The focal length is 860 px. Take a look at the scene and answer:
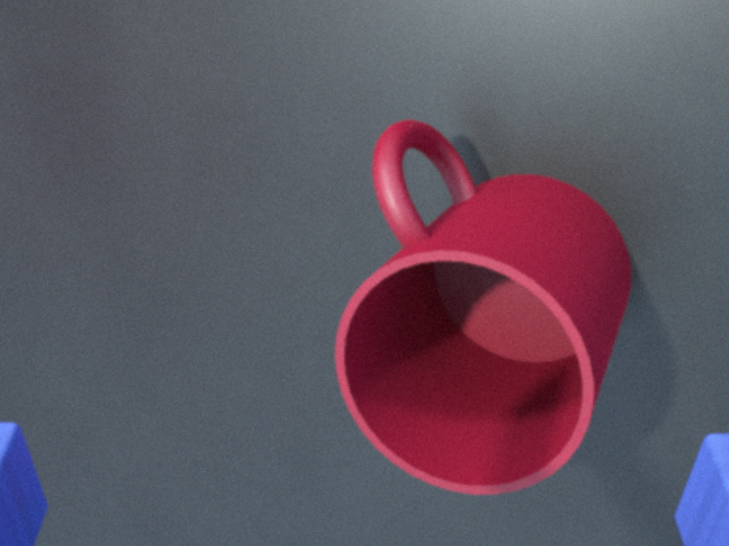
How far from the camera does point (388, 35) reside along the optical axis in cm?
33.7

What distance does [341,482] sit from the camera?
421 millimetres

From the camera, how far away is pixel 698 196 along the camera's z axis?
0.313 metres

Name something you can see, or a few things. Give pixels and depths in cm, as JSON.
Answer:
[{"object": "mug", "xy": [474, 332], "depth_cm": 36.1}]

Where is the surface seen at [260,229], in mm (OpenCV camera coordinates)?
(-47, -20, 390)

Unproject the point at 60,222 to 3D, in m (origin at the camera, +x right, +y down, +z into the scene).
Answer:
(-0.155, -0.026, 0.436)

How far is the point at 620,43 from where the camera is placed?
0.306 meters

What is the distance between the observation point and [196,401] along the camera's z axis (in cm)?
44.0

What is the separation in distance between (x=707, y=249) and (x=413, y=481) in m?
0.172

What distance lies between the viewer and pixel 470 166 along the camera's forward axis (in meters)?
0.342

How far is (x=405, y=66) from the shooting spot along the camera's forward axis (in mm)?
339

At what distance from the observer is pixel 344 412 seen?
0.406m
